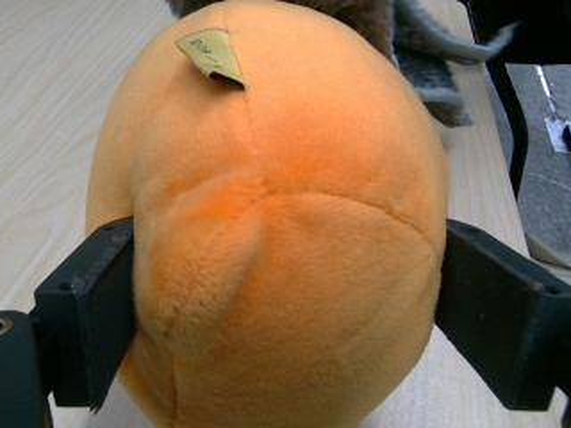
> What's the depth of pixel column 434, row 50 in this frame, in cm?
22.9
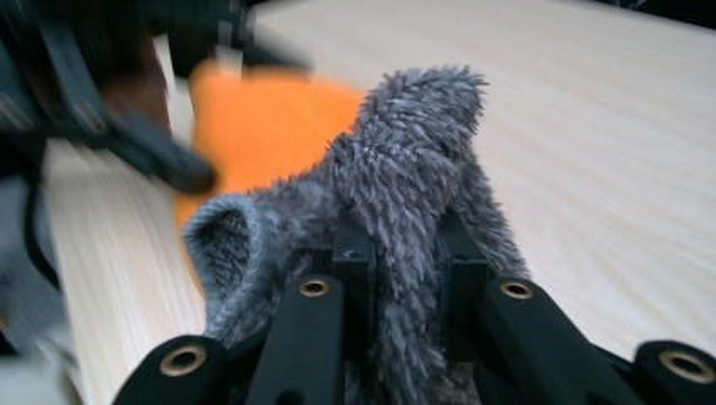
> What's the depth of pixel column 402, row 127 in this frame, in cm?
8.3
